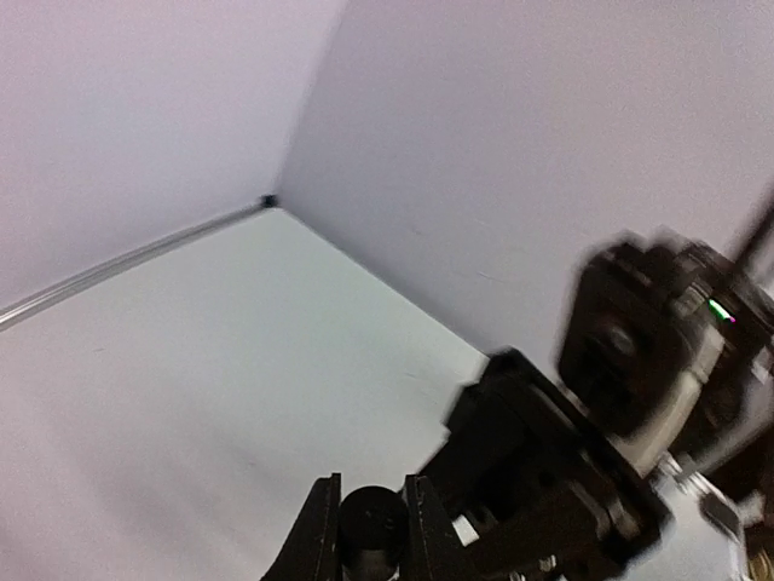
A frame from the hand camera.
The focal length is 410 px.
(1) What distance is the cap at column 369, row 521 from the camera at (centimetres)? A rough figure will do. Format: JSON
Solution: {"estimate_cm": 7}
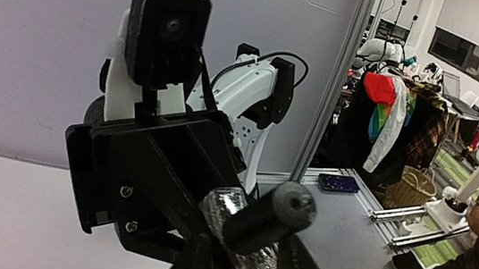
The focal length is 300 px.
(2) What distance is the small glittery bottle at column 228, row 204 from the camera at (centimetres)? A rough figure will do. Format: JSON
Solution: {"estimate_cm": 11}
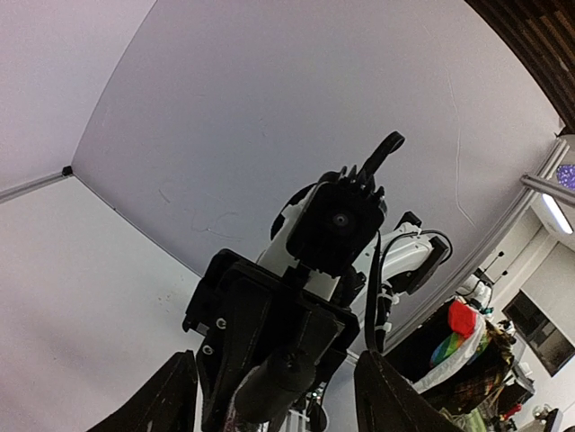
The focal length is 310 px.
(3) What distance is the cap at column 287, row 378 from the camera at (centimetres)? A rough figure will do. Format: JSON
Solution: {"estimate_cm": 8}
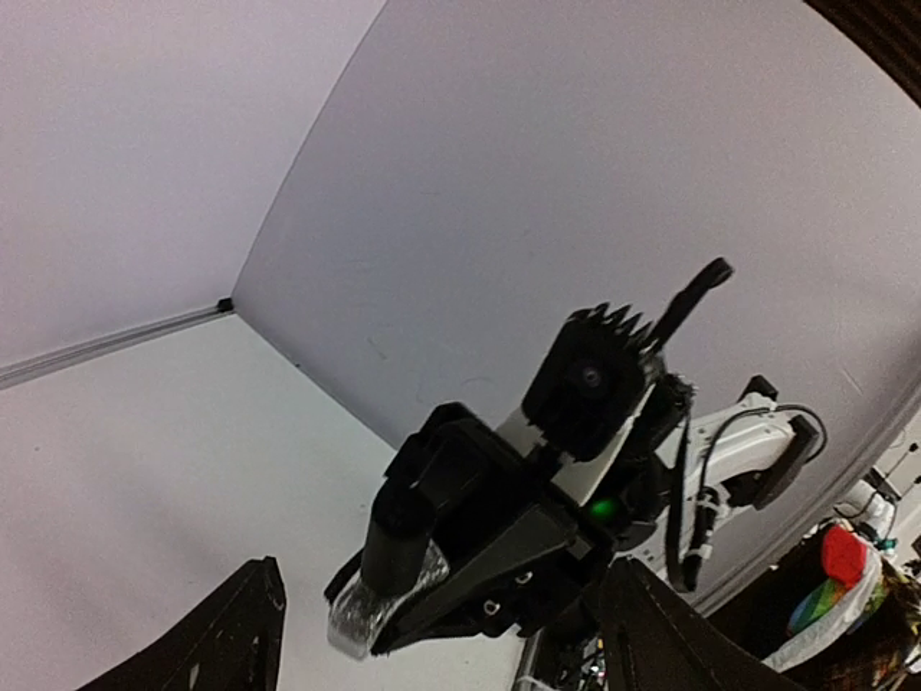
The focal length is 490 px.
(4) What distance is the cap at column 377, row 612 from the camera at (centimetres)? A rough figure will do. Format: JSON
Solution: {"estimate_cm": 12}
